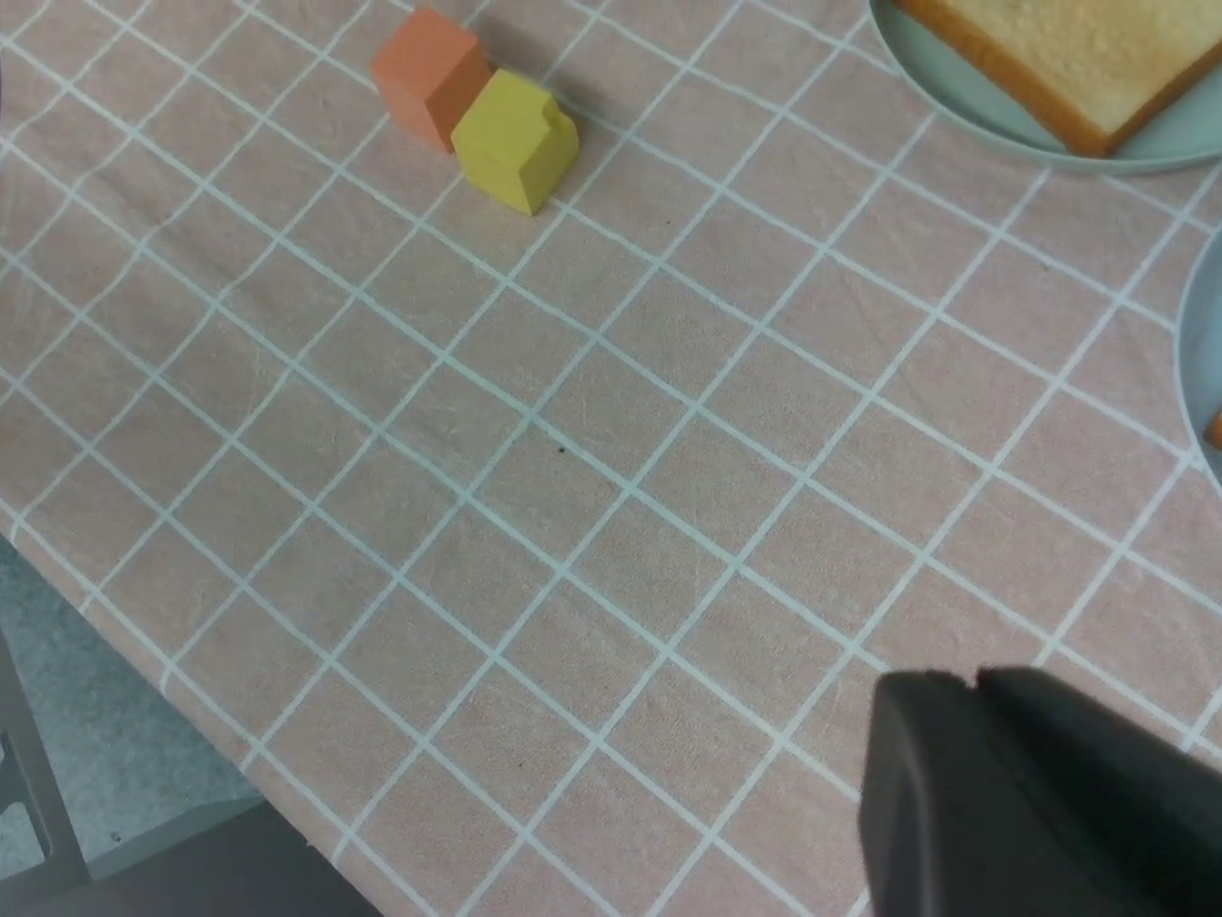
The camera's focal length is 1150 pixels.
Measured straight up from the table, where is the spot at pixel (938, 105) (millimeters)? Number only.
16
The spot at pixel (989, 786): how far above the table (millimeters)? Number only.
321
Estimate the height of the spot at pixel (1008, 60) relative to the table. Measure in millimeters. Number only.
17
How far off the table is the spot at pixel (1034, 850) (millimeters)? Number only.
326
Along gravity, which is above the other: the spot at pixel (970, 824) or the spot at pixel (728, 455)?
spot at pixel (970, 824)
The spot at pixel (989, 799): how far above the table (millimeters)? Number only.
322
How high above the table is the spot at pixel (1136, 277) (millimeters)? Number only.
0
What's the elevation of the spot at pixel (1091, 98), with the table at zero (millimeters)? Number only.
20
